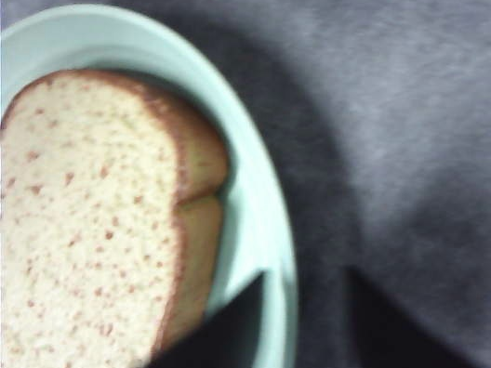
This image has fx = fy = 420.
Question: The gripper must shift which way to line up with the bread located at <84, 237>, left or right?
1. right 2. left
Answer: 2

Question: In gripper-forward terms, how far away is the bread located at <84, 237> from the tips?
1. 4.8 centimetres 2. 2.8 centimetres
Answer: 2

